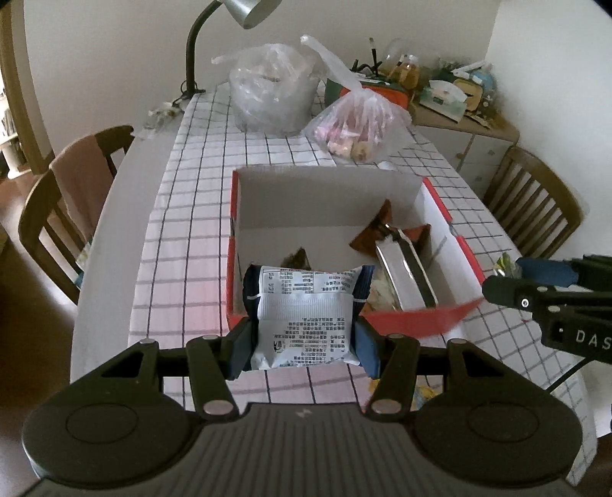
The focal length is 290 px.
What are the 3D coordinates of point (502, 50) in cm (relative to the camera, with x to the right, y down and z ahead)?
(88.5, -90.5, 78.4)

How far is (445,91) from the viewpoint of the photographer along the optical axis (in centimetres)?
78.8

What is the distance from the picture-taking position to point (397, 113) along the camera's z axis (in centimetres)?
51.0

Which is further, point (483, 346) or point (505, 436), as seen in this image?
point (483, 346)

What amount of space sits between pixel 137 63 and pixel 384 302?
0.984 metres

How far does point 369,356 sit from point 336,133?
0.542 metres

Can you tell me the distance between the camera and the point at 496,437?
1.60 inches

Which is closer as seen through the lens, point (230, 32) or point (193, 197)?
point (193, 197)

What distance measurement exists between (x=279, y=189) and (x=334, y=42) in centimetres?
77.8

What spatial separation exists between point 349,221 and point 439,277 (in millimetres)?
163

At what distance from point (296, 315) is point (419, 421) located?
100mm

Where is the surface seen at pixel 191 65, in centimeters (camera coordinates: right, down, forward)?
(-31.2, -52.6, 62.5)

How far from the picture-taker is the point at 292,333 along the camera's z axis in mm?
145

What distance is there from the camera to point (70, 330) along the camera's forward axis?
1018 mm

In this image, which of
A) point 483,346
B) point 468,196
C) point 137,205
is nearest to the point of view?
point 483,346

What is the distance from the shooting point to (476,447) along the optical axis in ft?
0.130

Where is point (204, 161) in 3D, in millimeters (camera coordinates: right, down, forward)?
(-200, -190, 538)

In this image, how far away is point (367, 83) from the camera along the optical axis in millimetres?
559

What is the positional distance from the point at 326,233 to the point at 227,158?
0.905 feet

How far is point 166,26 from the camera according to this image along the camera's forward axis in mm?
598

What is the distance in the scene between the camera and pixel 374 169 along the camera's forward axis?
1.244 feet

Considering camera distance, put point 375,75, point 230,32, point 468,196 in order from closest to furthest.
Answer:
point 468,196 < point 375,75 < point 230,32
